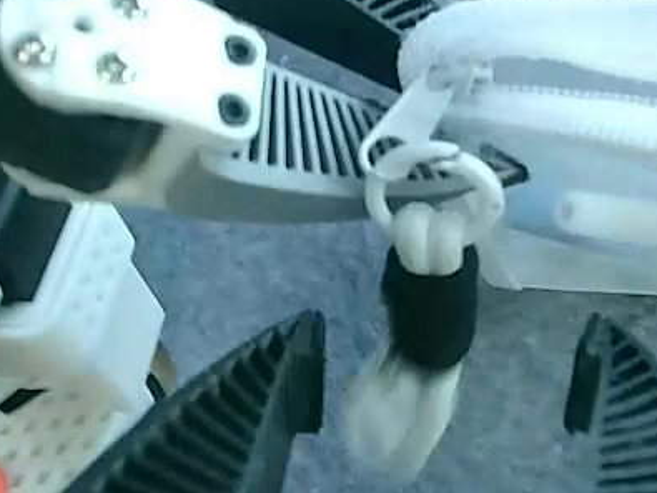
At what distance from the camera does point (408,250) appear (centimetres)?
12.7
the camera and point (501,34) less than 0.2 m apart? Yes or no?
Yes
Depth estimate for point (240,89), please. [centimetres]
9.8
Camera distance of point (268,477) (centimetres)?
10.3
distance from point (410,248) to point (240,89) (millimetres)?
43
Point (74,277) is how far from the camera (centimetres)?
21.6
